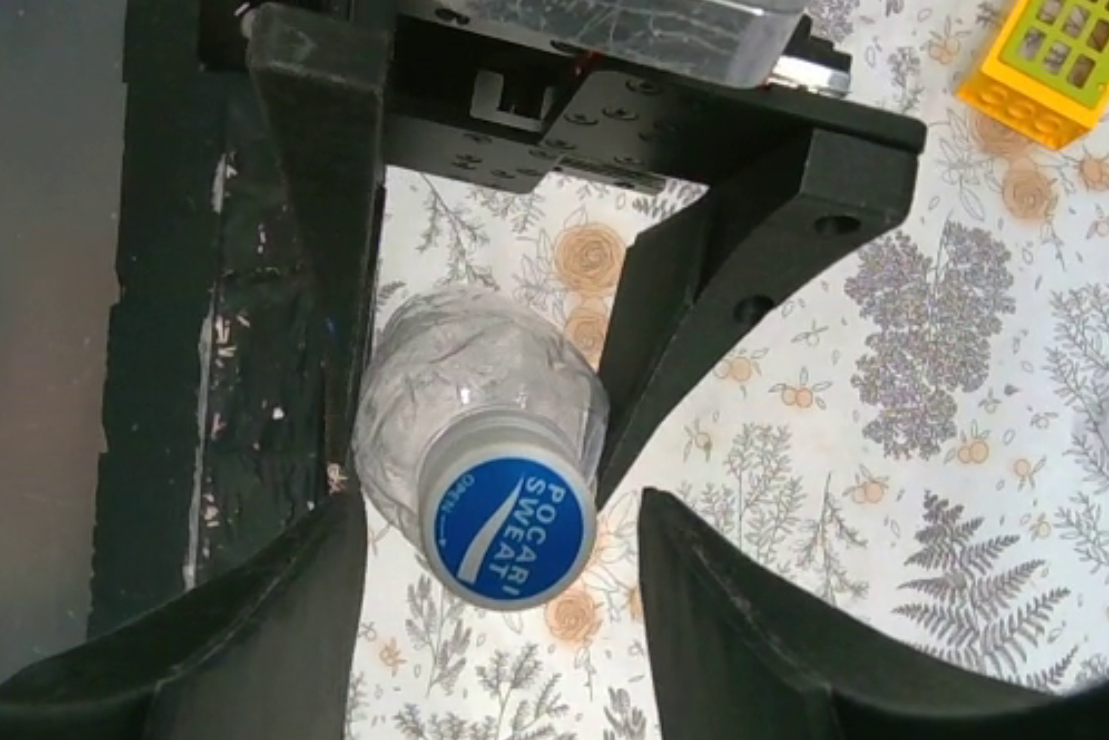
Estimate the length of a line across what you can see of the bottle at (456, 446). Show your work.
Physical size ≈ 5.5 cm
Endpoints: (354, 436), (598, 460)
Size in pixels = √((598 - 354)² + (460 - 436)²) = 245 px
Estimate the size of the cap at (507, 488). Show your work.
Physical size ≈ 3.5 cm
Endpoints: (507, 413), (507, 609)
Size in pixels = 609 - 413 = 196 px
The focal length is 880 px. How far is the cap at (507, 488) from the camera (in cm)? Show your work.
Distance from the camera = focal length · physical size / size in pixels = 880 · 3.5 / 196 = 15.7 cm
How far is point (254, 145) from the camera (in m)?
0.480
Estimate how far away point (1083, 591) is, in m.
0.453
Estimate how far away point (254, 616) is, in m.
0.090
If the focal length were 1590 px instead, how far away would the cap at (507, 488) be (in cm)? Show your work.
Distance from the camera = focal length · physical size / size in pixels = 1590 · 3.5 / 196 = 28.4 cm
